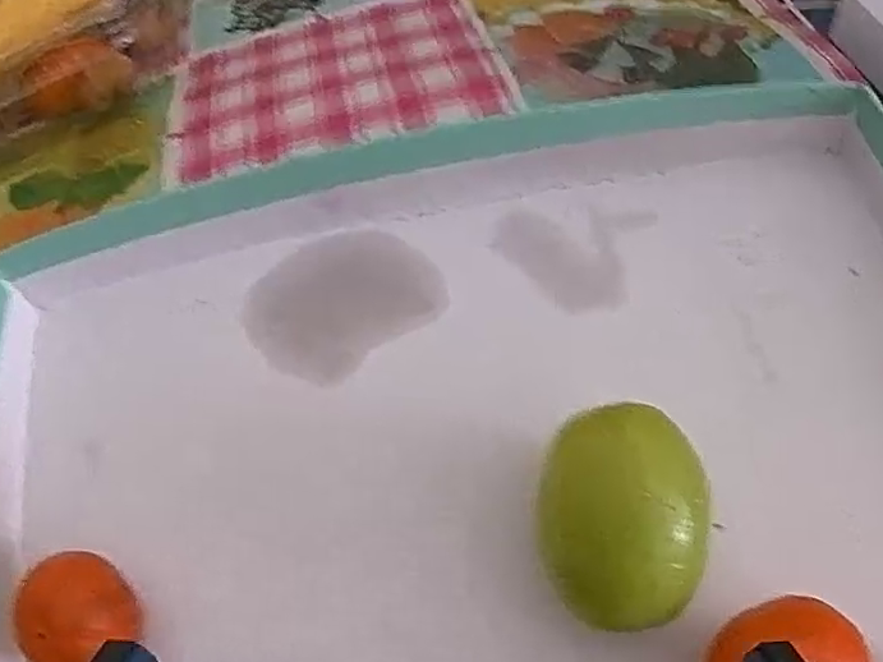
**State which way the green fruit at (620, 513) must move sideways for it to be horizontally centred in the photo.**
Left

**Fingers open to 2 cm. Is the green fruit at (620, 513) too wide for them? Answer yes or no.**
Yes

